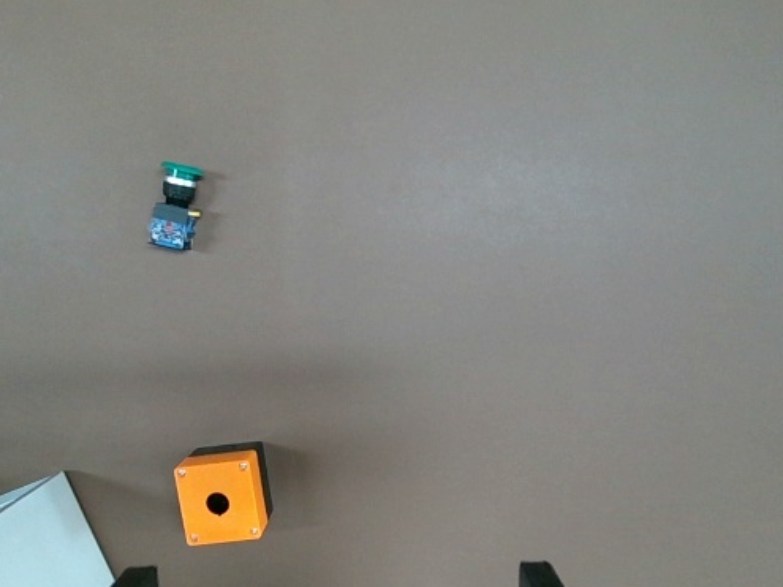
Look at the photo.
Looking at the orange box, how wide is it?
0.083 meters
